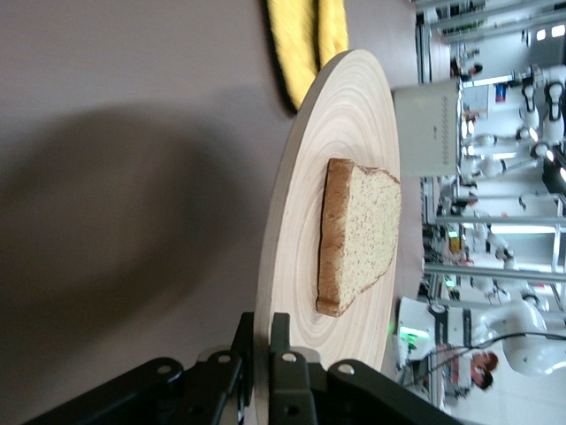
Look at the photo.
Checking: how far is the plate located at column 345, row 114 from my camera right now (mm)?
Close to 239 mm.
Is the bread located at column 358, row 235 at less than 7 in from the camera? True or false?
False.
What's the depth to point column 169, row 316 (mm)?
253 mm from the camera.
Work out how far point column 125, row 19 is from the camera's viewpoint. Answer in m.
0.22 m from the camera.
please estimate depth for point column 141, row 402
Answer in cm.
Looks like 10 cm.
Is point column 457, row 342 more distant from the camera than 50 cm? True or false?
True.
